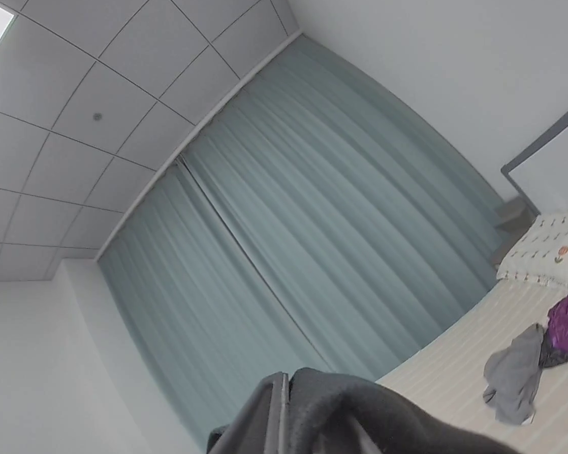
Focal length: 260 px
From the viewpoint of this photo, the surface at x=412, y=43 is 1185mm away.
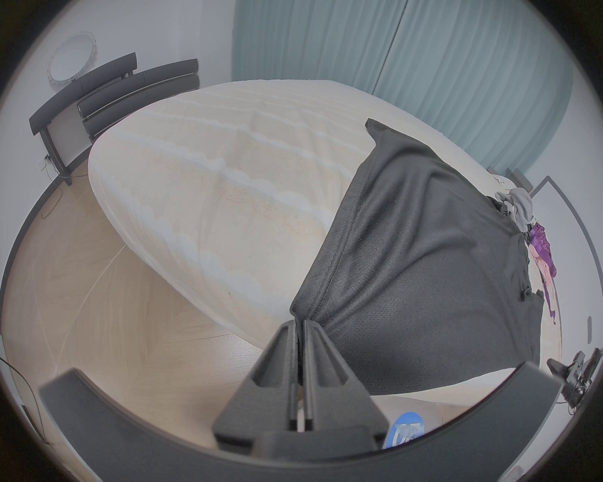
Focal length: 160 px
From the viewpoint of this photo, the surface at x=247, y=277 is 98mm away.
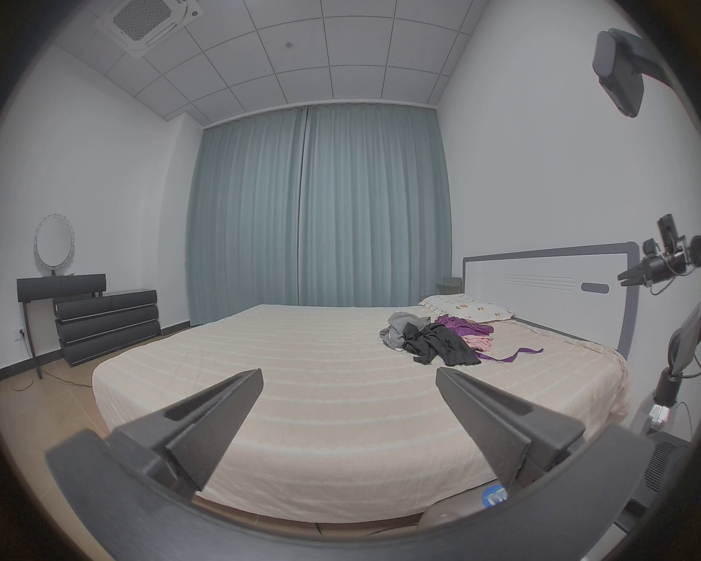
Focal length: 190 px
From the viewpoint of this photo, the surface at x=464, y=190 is 1591mm away.
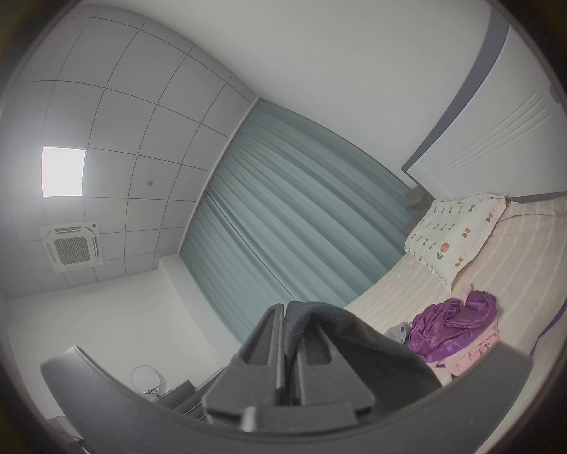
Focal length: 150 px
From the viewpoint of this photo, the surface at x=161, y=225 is 2147mm away.
